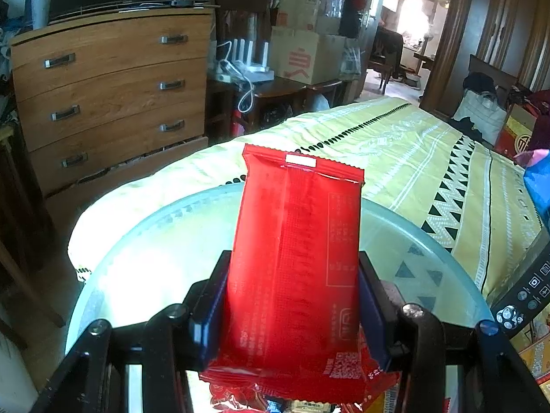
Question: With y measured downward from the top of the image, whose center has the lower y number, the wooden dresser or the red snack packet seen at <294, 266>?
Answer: the wooden dresser

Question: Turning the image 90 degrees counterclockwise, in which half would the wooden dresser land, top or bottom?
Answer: bottom

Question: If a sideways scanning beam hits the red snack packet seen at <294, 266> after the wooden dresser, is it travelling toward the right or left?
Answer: right

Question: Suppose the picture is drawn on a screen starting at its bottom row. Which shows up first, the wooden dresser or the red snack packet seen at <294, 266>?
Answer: the red snack packet

